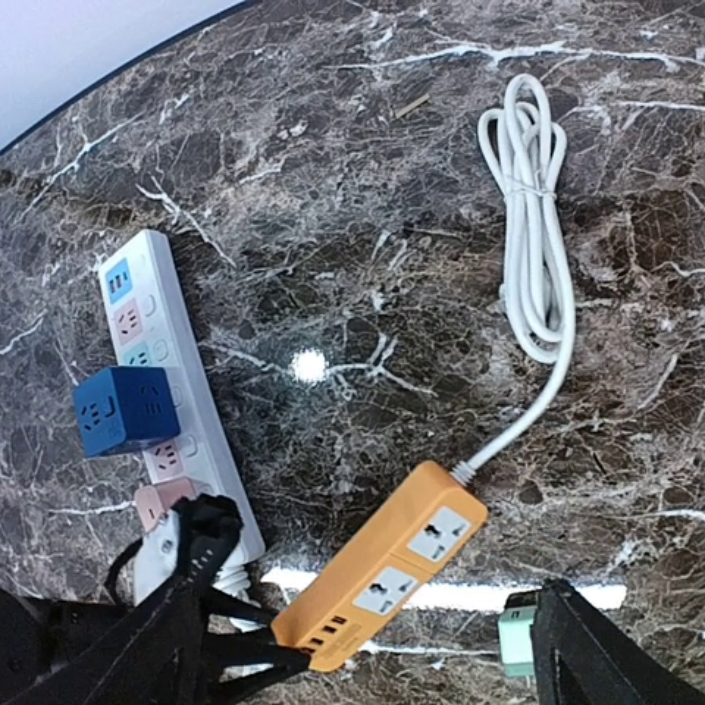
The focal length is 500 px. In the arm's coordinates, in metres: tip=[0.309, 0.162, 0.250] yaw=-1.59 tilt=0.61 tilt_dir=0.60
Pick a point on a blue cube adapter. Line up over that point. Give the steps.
Blue cube adapter: at (127, 410)
Going straight down, the gripper lands at: (509, 447)
Offset right in the picture ≈ -0.257 m
Offset up in the picture ≈ 0.022 m
Picture right, in the arm's axes = (cos(yaw), sin(yaw)) = (cos(-1.59), sin(-1.59)) = (-0.019, -1.000)
Picture up, in the arm's axes = (-sin(yaw), cos(yaw)) = (1.000, -0.019)
Move = offset right * picture right + offset up * picture up = -0.257 * (-0.019, -1.000) + 0.022 * (1.000, -0.019) = (0.027, 0.257) m
Target = tip + move = (0.309, 0.162) + (0.027, 0.257) = (0.336, 0.419) m
Distance to move = sqrt(0.027^2 + 0.257^2) = 0.258 m
Lined up before moving (within 0.02 m)? 0.258 >= 0.02, so no
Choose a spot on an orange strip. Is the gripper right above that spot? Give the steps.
Orange strip: at (381, 583)
Going straight down, the gripper lands at: (509, 447)
Offset right in the picture ≈ -0.067 m
Offset up in the picture ≈ -0.078 m
Picture right, in the arm's axes = (cos(yaw), sin(yaw)) = (cos(-1.59), sin(-1.59)) = (-0.019, -1.000)
Picture up, in the arm's axes = (-sin(yaw), cos(yaw)) = (1.000, -0.019)
Move = offset right * picture right + offset up * picture up = -0.067 * (-0.019, -1.000) + (-0.078) * (1.000, -0.019) = (-0.077, 0.068) m
Target = tip + move = (0.309, 0.162) + (-0.077, 0.068) = (0.232, 0.230) m
Distance to move = sqrt((-0.077)^2 + 0.068^2) = 0.103 m
Lined up (within 0.02 m)? 0.103 >= 0.02, so no
